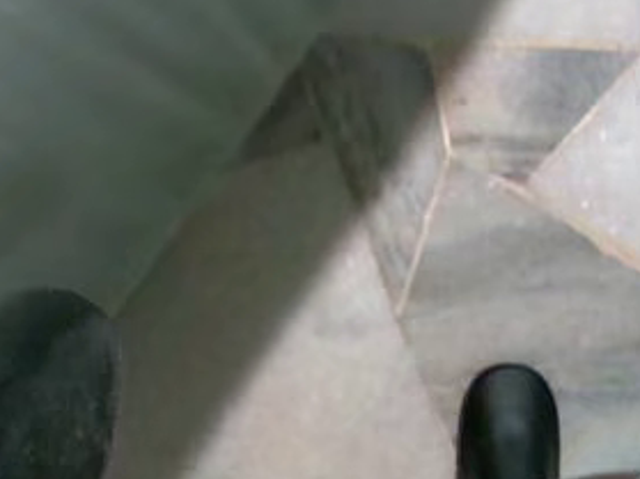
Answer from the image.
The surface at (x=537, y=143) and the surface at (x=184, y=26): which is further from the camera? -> the surface at (x=537, y=143)
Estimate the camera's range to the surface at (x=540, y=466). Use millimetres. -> 614 millimeters
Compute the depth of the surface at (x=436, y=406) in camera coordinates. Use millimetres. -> 655 millimeters
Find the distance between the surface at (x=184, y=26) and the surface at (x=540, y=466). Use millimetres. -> 435 millimeters
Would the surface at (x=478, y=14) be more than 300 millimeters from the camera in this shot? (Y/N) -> Y
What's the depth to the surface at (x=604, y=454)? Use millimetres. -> 639 millimeters
